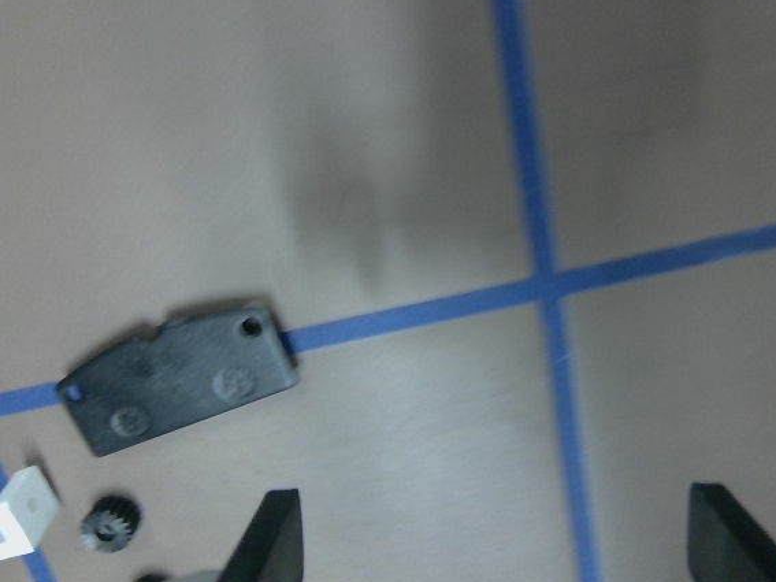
Own-frame vertical end effector shift toward the small dark bearing gear located at (107, 529)	down
left or right from the gripper to the small dark bearing gear located at (107, 529)	left
gripper advance needed to reach the small dark bearing gear located at (107, 529)	10.4 centimeters
